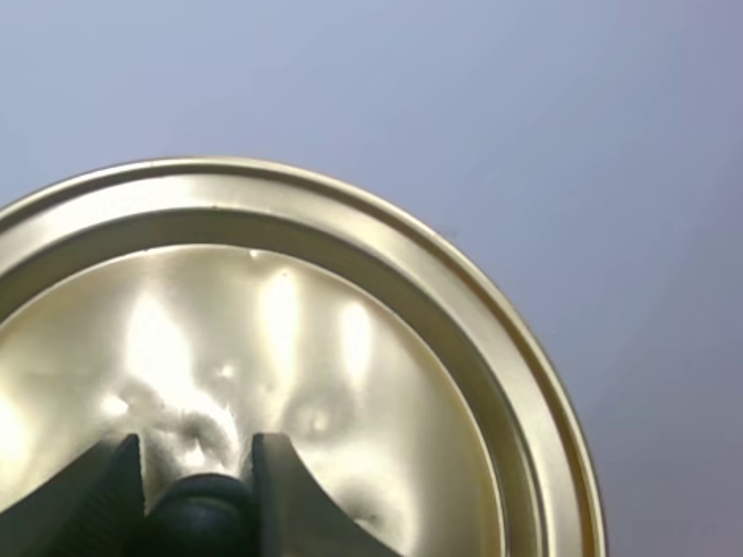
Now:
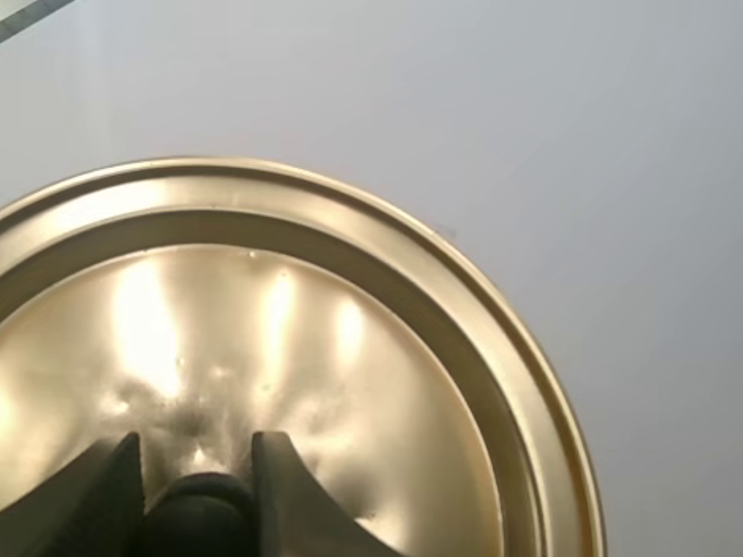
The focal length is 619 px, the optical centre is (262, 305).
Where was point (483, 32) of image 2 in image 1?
out of view
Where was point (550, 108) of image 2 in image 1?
out of view
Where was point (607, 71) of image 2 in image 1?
out of view
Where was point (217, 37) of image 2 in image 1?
out of view
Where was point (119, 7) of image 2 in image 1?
out of view
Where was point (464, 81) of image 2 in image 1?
out of view
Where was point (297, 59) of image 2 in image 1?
out of view
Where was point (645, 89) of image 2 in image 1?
out of view
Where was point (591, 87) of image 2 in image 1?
out of view
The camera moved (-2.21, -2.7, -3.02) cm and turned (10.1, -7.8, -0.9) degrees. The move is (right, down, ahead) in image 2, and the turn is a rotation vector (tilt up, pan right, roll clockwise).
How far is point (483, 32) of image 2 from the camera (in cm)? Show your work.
Match in image 1: out of view, so can't triangulate
Depth: about 33.3 cm
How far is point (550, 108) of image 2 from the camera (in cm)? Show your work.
Match in image 1: out of view, so can't triangulate
Depth: about 31.6 cm
